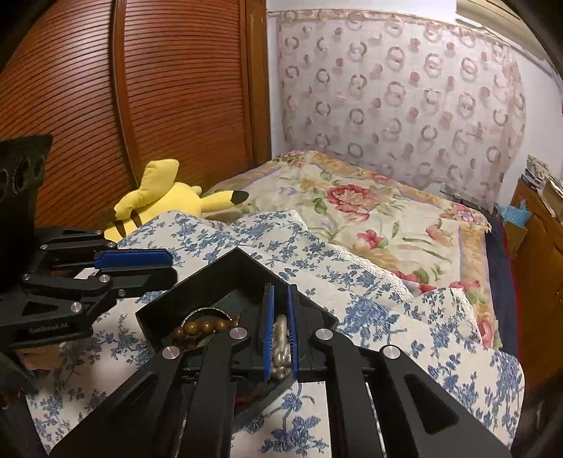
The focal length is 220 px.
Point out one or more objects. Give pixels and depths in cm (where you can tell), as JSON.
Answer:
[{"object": "pearl string", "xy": [280, 340]}, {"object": "wooden wardrobe", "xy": [123, 106], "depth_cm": 52.6}, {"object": "brown beads", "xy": [206, 326], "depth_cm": 19.5}]

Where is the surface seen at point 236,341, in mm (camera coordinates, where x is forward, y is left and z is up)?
(73, 16, -39)

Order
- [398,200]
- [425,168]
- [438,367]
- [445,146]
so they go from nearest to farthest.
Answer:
[438,367], [398,200], [445,146], [425,168]

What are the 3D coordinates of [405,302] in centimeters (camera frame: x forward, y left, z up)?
(46.2, -31.2, -16.2)

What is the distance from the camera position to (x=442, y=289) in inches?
17.09

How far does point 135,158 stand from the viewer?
2.190 ft

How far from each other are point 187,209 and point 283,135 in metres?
1.810

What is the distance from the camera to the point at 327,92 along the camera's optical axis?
1.584 metres

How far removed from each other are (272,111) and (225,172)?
1.213m

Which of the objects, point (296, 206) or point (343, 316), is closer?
point (343, 316)

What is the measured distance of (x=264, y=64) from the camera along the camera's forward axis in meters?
1.530

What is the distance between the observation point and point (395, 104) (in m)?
1.331

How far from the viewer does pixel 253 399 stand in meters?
0.147

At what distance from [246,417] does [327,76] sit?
211.3 centimetres

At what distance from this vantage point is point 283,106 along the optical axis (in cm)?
189.1

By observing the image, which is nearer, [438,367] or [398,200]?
[438,367]

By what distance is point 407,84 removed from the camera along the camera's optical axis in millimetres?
1170

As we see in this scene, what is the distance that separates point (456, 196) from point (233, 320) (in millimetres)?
2025
